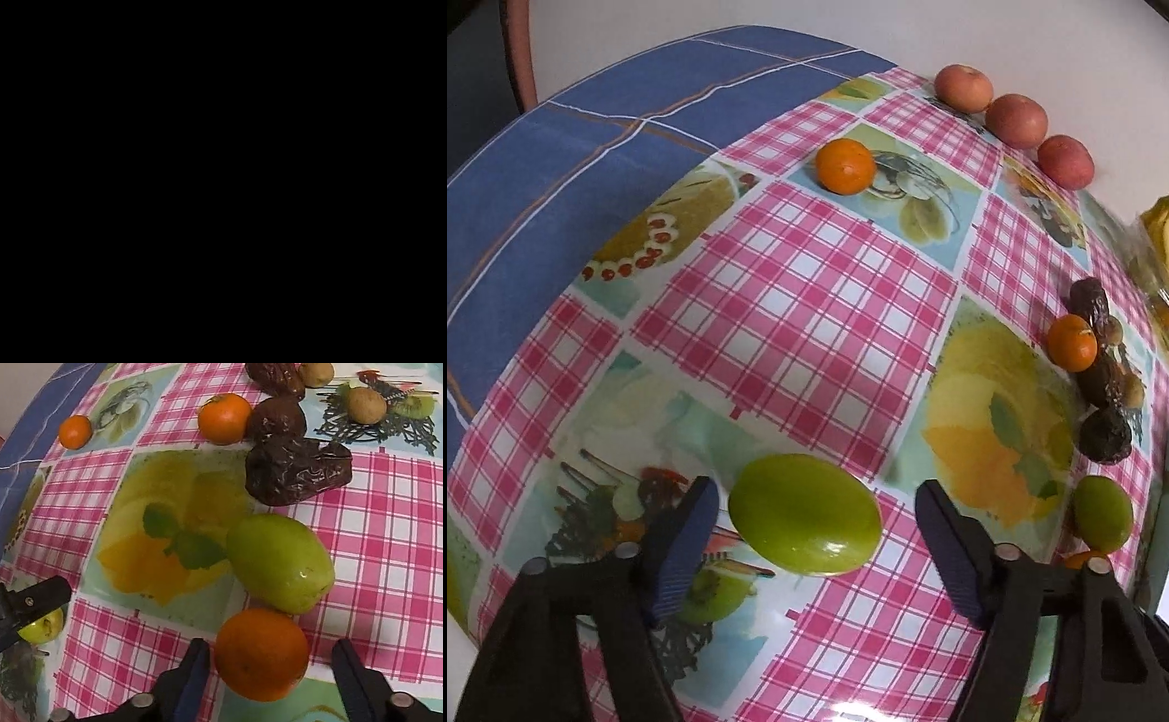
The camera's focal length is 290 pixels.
Q: What is the depth value of the point at (x=327, y=709)?
[A] 4.2 in [B] 6.6 in
A: A
Q: please estimate depth for the orange near (x=262, y=654)
[A] 8.5 in [B] 5.8 in [C] 3.9 in [D] 12.4 in
A: C
Q: For the point at (x=102, y=698) and the point at (x=84, y=585), whose distance to the camera is larger?
[A] the point at (x=84, y=585) [B] the point at (x=102, y=698)
A: A
Q: How far from the camera would you say the point at (x=350, y=539) is?
[A] 5.3 in [B] 9.3 in
A: A
Q: camera to the point at (x=69, y=614) distance pls
[A] 21.9 in [B] 10.6 in [C] 15.2 in [D] 7.4 in
A: D
Q: the depth at the point at (x=81, y=673)?
[A] 9.6 in [B] 6.5 in
A: B
Q: What is the Euclidean distance between the point at (x=69, y=614) and the orange near (x=262, y=654)?
[A] 6.1 in [B] 3.9 in
A: A
